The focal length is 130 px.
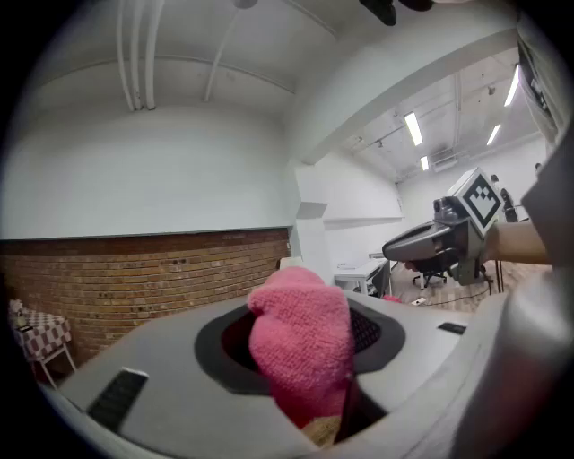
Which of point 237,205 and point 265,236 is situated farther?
point 265,236

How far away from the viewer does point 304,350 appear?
0.054 metres

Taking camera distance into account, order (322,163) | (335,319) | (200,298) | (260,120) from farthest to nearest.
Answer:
(322,163)
(260,120)
(200,298)
(335,319)

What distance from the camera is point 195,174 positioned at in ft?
3.246

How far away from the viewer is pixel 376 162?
3.483 metres

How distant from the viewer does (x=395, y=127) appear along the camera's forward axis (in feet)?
6.864

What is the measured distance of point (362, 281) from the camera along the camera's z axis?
127.0 cm

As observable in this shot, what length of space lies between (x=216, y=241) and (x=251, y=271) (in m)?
0.428

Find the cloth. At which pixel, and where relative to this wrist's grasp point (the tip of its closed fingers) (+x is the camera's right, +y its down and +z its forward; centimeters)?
[303, 344], offset (-0.3, 0.7, -5.4)

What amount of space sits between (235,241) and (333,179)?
1804mm

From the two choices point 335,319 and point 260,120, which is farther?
point 260,120

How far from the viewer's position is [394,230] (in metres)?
3.663

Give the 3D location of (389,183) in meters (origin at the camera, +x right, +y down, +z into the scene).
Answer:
(3.514, -1.574, 4.235)

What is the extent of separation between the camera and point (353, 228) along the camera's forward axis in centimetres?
229.4

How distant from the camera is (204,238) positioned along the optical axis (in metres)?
1.049

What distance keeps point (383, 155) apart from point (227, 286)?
4.527 m

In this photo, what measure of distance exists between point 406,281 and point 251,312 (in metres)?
3.369

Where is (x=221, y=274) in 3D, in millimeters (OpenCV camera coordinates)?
(-631, 429, 1069)
